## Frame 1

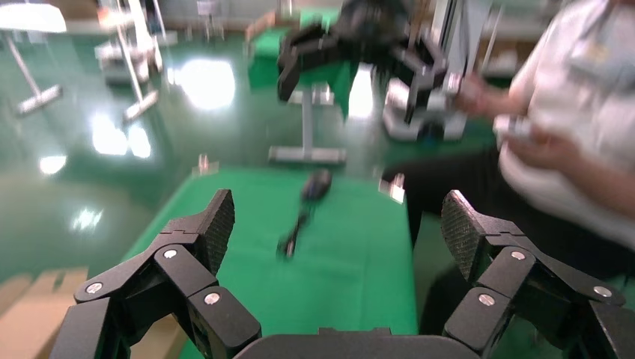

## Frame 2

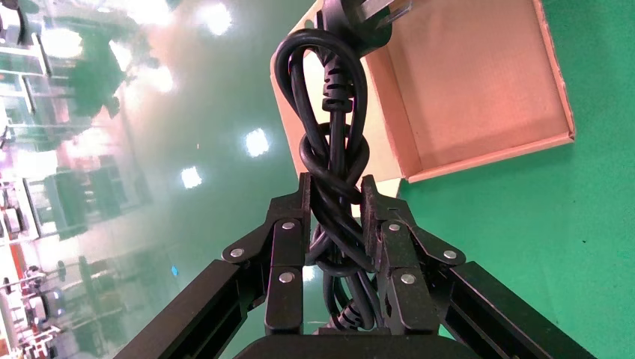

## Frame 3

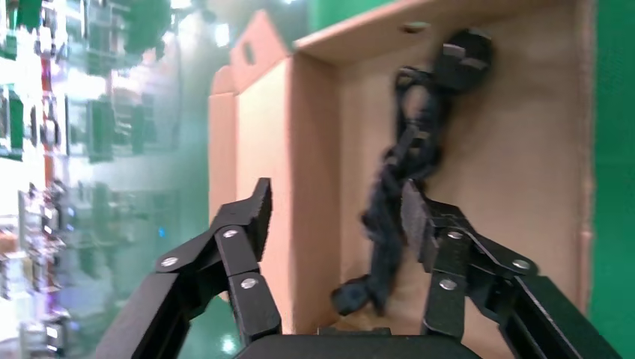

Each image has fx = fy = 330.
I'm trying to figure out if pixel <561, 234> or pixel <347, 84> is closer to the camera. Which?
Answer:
Pixel <561, 234>.
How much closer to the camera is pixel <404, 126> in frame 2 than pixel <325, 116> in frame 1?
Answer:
7.0 feet.
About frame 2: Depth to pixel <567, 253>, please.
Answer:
~1.2 feet.
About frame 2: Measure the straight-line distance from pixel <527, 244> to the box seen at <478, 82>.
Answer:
~0.7 feet.
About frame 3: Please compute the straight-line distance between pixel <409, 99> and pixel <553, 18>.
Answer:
~0.3 feet.
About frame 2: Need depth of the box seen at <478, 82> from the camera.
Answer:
~1.3 feet.
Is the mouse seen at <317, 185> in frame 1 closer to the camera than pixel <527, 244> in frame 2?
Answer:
Nope.
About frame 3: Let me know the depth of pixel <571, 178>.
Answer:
~0.6 feet.
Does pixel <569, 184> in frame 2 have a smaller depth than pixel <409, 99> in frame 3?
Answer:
Nope.
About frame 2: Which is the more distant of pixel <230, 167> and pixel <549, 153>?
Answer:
Pixel <230, 167>.
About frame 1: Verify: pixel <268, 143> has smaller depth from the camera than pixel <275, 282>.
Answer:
Nope.
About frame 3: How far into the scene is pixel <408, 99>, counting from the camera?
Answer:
~0.7 feet.
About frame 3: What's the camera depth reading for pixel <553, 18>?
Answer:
~0.6 feet.
